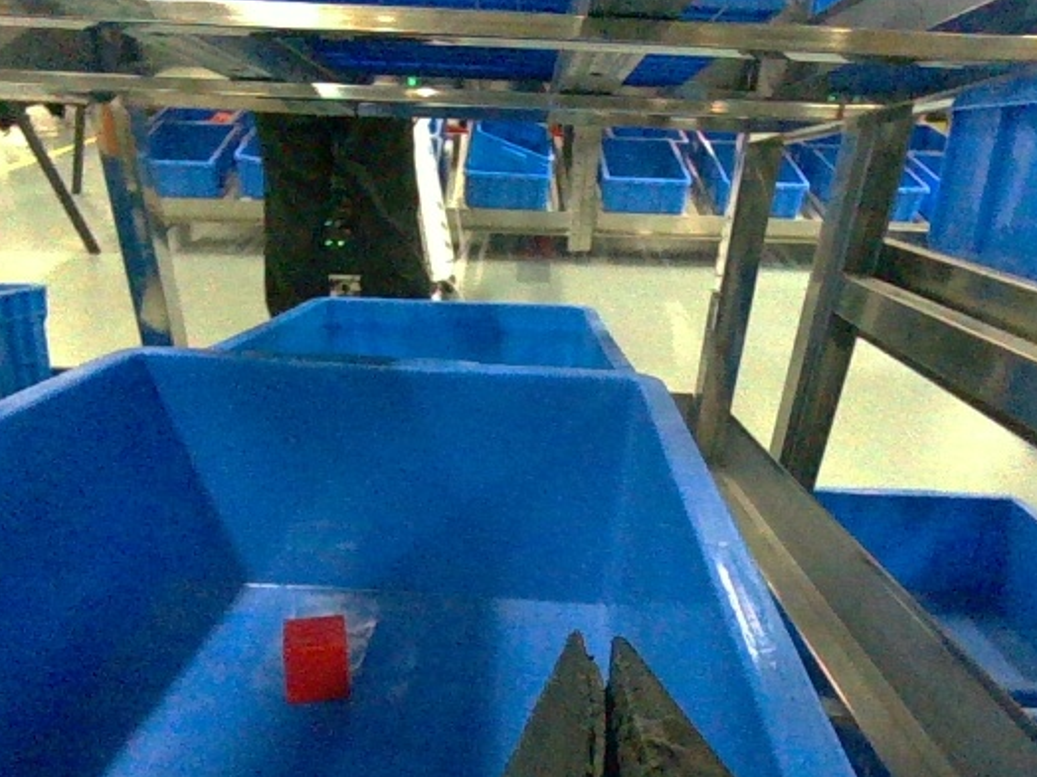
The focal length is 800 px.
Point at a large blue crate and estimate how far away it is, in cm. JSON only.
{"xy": [497, 335], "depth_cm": 96.1}
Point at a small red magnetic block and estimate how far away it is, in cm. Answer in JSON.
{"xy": [317, 661], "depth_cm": 45.5}
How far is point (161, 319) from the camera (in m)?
0.93
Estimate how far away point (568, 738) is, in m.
0.08
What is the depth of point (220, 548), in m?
0.57
